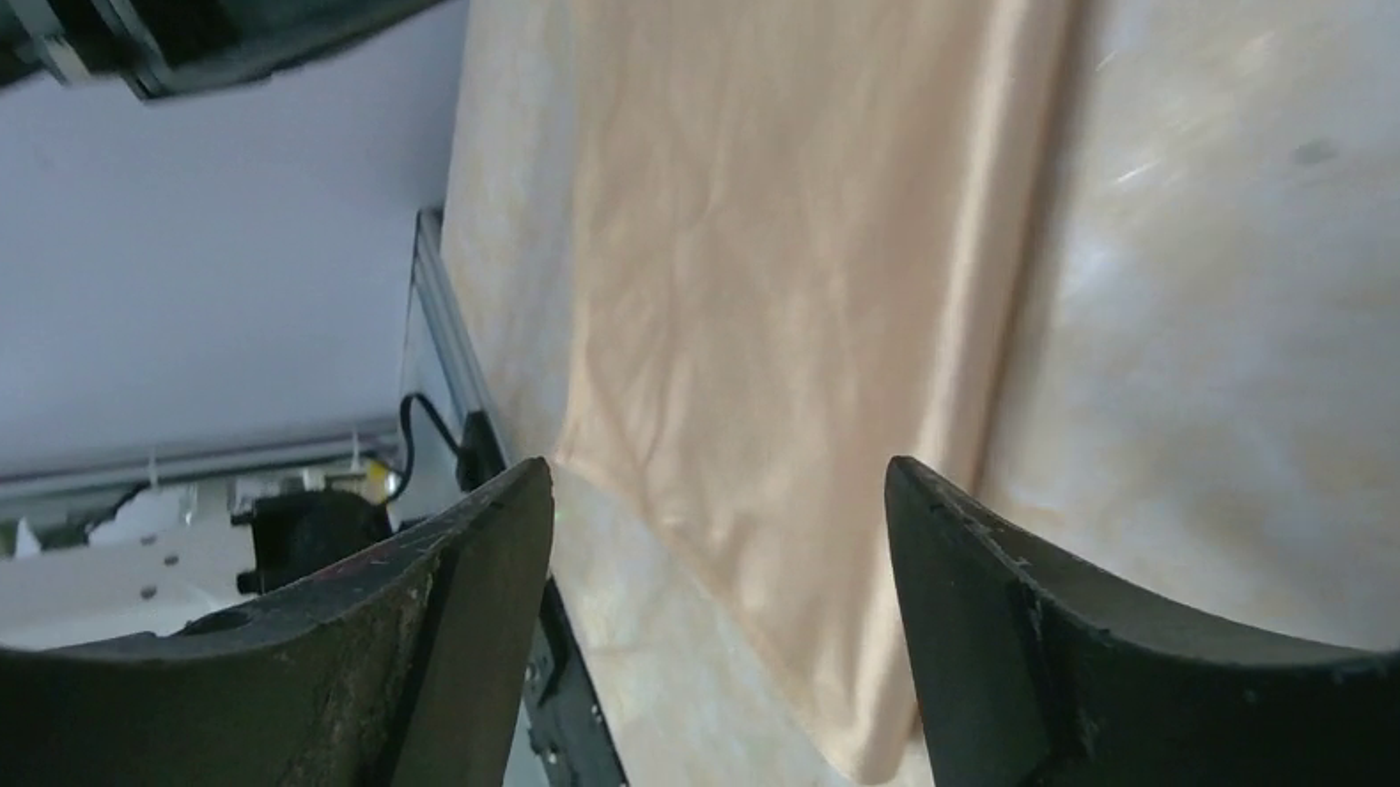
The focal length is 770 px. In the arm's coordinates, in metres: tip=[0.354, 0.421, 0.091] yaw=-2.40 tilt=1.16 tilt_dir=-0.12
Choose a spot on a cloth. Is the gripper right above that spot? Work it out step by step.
Cloth: at (814, 73)
Going straight down, the gripper lands at: (959, 435)
Gap right in the image: about -0.052 m
Gap up in the image: about 0.098 m
Image right, in the arm's axes = (cos(yaw), sin(yaw)) = (cos(-2.40), sin(-2.40)) = (-0.737, -0.675)
Image up, in the arm's axes = (-sin(yaw), cos(yaw)) = (0.675, -0.737)
Move = gap right * image right + gap up * image up = -0.052 * (-0.737, -0.675) + 0.098 * (0.675, -0.737) = (0.104, -0.037) m
Target = tip + move = (0.354, 0.421) + (0.104, -0.037) = (0.458, 0.384) m
Length of the move = sqrt(0.104^2 + (-0.037)^2) = 0.110 m
Lined up (within 0.02 m)? 0.110 >= 0.02, so no
